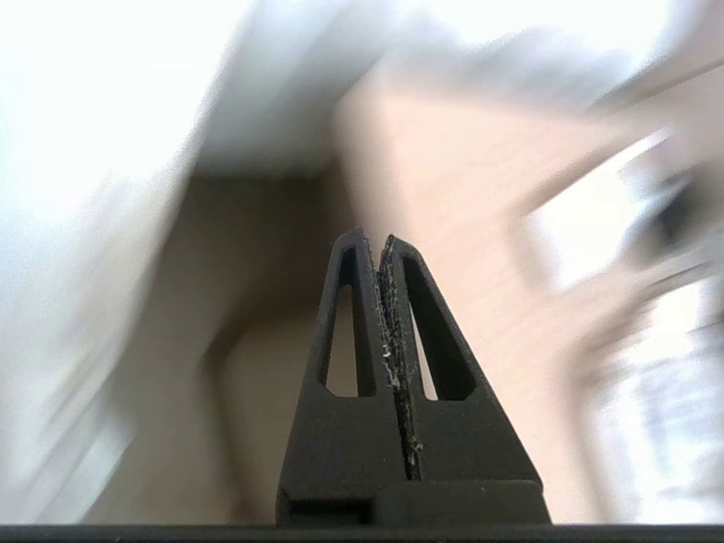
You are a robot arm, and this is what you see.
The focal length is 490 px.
Query: The spot at pixel (184, 62) — depth, in cm?
Result: Approx. 16.3 cm.
Query: The spot at pixel (4, 473) — depth, in cm?
Result: Approx. 17.8 cm.
Query: The spot at pixel (463, 281) — depth, in cm?
Result: Approx. 26.3 cm.
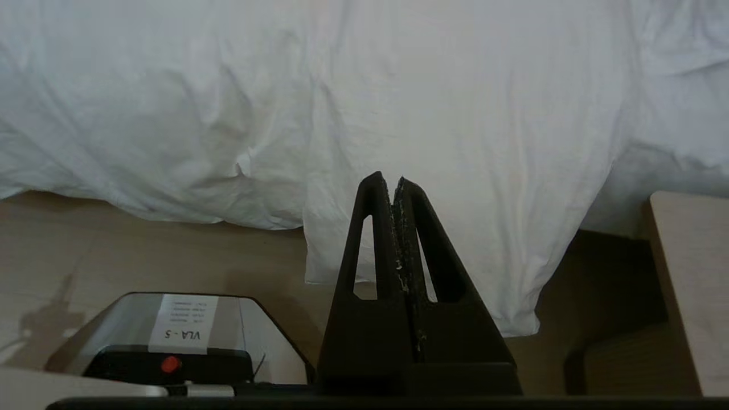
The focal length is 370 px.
Query: The spot at pixel (694, 353) — depth, in cm?
Result: Approx. 38.1 cm.
Query: The spot at pixel (207, 76) — depth, in cm?
Result: Approx. 50.3 cm.
Query: The spot at pixel (360, 16) — depth, in cm?
Result: Approx. 44.9 cm.
